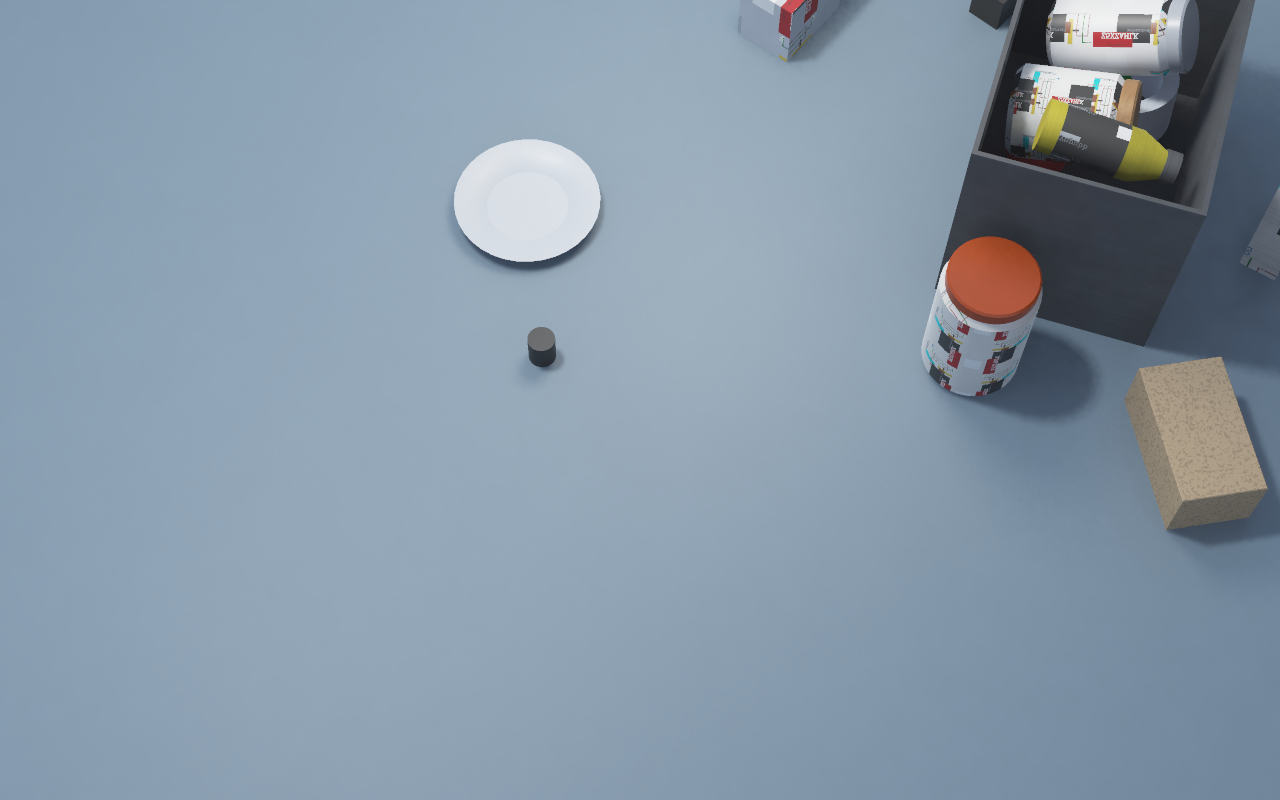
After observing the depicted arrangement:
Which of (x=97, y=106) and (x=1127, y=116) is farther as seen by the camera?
(x=97, y=106)

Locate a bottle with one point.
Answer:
(1104, 145)

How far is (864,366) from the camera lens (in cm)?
180.3

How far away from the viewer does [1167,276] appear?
1.71 meters

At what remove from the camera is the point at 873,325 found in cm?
182.4

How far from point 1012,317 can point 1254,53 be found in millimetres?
515

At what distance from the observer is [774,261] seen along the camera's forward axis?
1856mm

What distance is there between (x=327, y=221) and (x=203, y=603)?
400 mm

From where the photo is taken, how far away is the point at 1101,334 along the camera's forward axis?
1.82 m

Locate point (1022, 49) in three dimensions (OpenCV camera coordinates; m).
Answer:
(0.384, -0.352, 1.966)

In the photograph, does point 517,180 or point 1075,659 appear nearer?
point 1075,659

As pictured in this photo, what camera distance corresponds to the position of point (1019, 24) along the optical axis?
1.94 metres

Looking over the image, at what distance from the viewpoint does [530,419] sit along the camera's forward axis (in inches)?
69.88

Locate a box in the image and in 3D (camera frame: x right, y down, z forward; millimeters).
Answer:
[1194, 443], at (482, 38, 1700)

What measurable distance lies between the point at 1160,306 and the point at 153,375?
0.92 meters

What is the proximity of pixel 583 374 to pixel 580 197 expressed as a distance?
7.41 inches

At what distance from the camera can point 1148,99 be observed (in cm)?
180.7

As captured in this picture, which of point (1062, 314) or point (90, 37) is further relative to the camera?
point (90, 37)

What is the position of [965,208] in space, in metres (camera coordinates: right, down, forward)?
(0.286, -0.168, 1.718)
